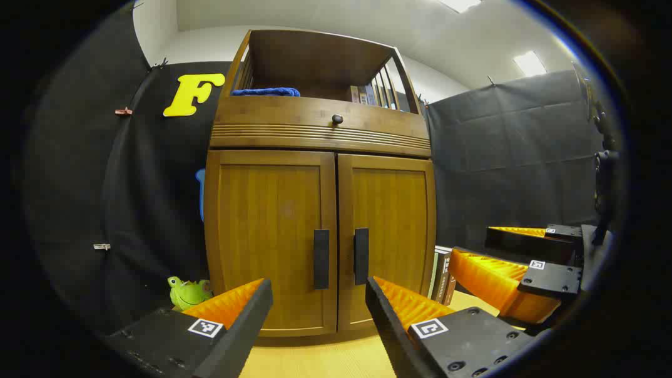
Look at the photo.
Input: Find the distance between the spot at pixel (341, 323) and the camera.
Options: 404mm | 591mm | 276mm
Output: 404mm
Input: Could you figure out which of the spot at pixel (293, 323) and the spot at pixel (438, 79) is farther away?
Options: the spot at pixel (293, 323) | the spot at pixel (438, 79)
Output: the spot at pixel (438, 79)
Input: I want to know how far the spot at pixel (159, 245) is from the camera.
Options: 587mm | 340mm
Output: 587mm
